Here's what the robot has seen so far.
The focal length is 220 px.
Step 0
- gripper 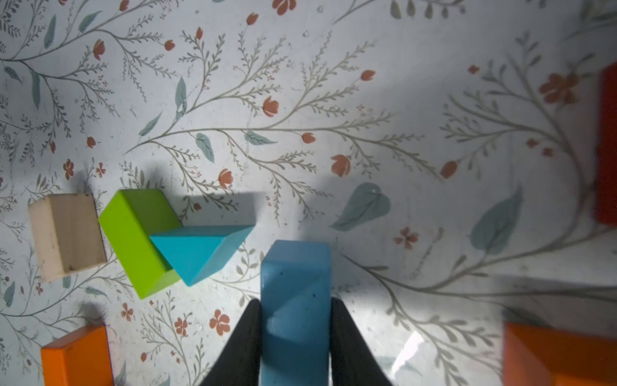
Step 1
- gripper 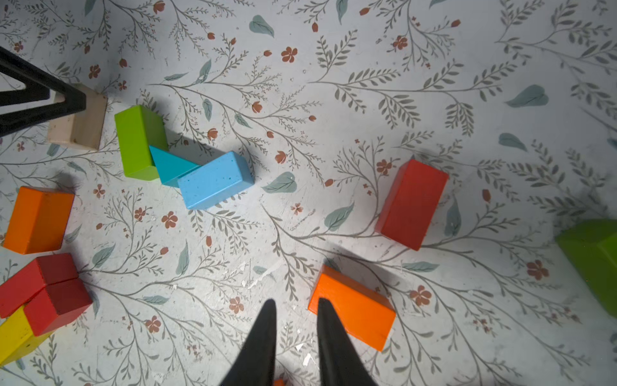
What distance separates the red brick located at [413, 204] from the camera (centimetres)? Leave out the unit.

16.5

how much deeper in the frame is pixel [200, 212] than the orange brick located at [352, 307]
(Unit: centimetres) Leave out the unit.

5.8

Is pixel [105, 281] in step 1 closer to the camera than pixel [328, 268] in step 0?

No.

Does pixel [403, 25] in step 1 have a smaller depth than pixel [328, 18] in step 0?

No.

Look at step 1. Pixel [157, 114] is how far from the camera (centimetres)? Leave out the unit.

22.9

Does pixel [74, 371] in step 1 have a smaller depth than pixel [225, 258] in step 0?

No.

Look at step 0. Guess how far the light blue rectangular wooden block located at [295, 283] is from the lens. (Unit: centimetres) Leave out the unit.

8.1

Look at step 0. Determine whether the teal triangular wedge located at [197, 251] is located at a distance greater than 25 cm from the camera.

No.

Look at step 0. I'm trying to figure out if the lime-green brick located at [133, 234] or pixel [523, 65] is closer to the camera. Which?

pixel [523, 65]

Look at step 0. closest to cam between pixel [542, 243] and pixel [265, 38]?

pixel [542, 243]

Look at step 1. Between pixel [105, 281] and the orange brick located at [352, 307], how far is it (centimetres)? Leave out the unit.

25.0

